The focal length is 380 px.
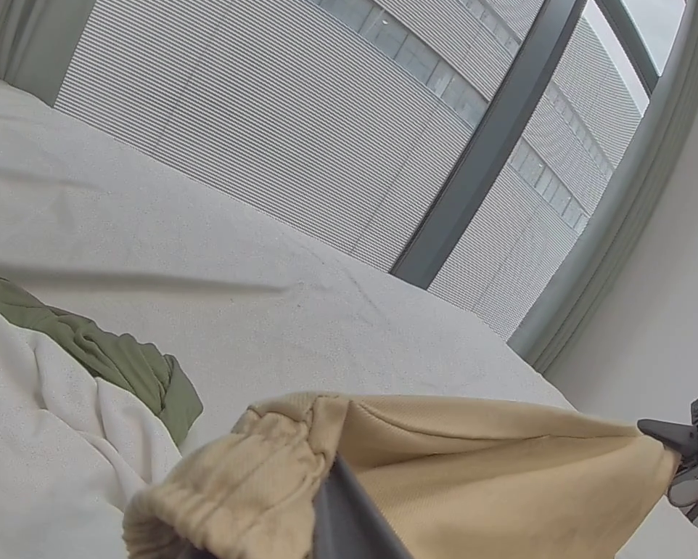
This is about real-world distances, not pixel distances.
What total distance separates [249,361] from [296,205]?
3.060 ft

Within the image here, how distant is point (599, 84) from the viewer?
1.449 m

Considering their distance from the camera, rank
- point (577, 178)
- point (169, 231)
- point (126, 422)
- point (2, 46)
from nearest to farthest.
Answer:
point (126, 422) < point (169, 231) < point (2, 46) < point (577, 178)

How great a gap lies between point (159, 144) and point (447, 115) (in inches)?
39.93

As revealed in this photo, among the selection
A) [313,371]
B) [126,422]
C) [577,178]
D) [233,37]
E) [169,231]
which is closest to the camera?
[126,422]

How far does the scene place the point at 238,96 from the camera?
0.984 meters

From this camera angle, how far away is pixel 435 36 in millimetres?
1160

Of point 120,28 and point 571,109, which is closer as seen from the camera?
point 120,28

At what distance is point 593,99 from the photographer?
146.4 cm

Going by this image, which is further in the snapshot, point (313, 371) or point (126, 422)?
point (313, 371)

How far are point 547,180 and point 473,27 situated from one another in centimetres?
70.5

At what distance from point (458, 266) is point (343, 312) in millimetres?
999

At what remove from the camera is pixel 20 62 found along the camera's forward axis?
593 mm

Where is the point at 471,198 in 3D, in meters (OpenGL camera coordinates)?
(0.462, 0.294, -1.366)

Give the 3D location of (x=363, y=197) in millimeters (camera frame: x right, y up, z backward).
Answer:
(56, 289, -1319)

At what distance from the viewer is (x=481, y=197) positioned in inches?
54.42

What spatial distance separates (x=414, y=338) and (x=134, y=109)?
3.061 ft

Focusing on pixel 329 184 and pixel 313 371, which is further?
pixel 329 184

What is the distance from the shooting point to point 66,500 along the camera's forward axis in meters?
0.103

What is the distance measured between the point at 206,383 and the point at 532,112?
149.4 cm

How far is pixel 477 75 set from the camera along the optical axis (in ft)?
4.266

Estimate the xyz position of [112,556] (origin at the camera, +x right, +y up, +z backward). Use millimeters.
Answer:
(-79, -102, -100)

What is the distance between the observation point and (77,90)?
2.515ft
